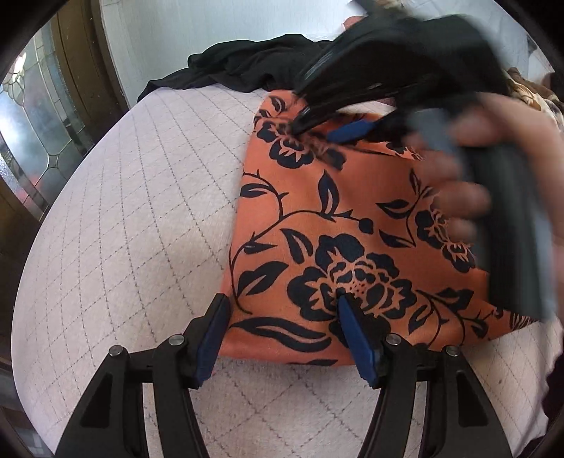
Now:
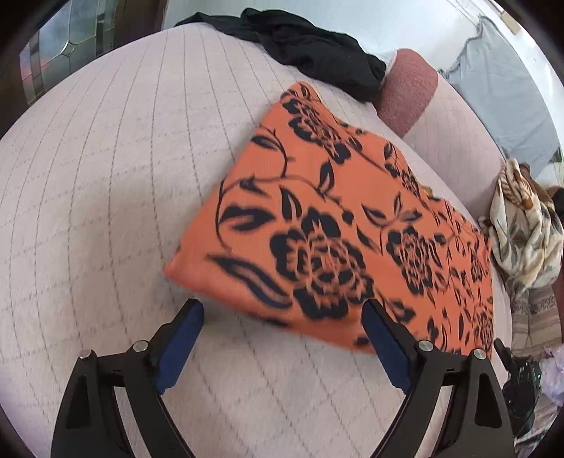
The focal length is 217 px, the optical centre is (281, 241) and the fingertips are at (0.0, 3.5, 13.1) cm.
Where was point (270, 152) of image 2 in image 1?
[261, 199]
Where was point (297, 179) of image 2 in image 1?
[297, 213]
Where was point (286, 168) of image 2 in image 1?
[282, 208]
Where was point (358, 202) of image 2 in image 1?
[372, 203]
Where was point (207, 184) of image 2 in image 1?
[220, 247]
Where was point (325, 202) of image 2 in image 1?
[336, 222]
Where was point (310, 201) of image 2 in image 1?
[318, 230]
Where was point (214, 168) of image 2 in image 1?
[221, 229]
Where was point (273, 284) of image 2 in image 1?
[303, 330]
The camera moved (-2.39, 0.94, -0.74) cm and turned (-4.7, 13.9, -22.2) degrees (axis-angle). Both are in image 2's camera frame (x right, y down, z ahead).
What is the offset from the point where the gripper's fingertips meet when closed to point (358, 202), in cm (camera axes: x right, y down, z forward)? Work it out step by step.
Same point in image 1: (372, 203)
Lens distortion: too large to triangulate
Depth ≈ 17.6 cm
Right of the camera ≈ 6.6 cm
Down from the camera ≈ -3.3 cm
Offset = (right, down, depth) - fingertips = (6.6, -3.3, 17.6) - (0.0, 3.5, 13.1) = (6.6, -6.8, 4.5) cm
Would closing now pinch that exact spot? no
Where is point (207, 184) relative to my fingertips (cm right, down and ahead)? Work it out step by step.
Same point in image 1: (220, 247)
Lens distortion: small
Without the rotation = (220, 247) rotated by (4.7, -13.9, 22.2) degrees = (165, 192)
Shift in x = 165 - 207 = -42 px
Pixels from centre = 165 - 281 = -116 px
Depth = (focal length * move right - pixels from centre * move ahead) / shift = (217 * (-2.39) - (-116) * (-0.74)) / (-42) = (-518.63 - 85.84) / (-42) = -604.47 / (-42) = 14.4 cm
Right of the camera ≈ -5.3 cm
Down from the camera ≈ -4.1 cm
Offset = (right, down, depth) - fingertips = (-5.3, -4.1, 14.4) - (0.0, 3.5, 13.1) = (-5.3, -7.6, 1.3) cm
Would closing now pinch that exact spot? no
